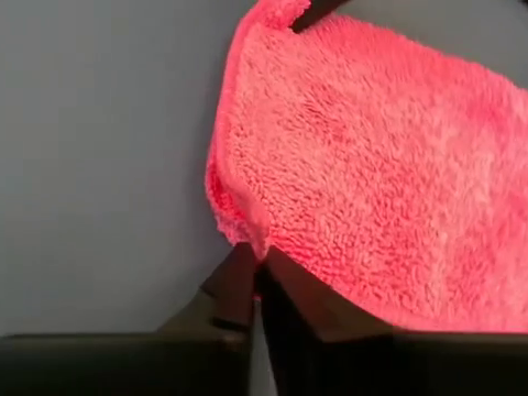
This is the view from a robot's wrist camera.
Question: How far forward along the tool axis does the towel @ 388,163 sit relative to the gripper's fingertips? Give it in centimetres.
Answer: 4.6

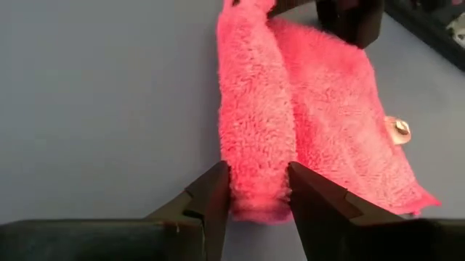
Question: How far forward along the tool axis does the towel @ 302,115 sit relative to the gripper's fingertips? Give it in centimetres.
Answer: 5.6

